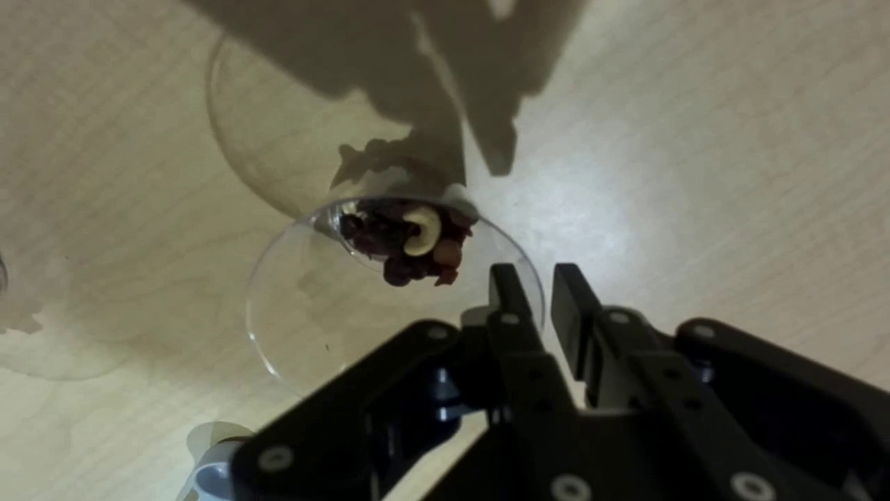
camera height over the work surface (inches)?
It's 7.4 inches up.
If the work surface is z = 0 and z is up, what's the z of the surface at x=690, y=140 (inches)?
It's 0.0 inches up.
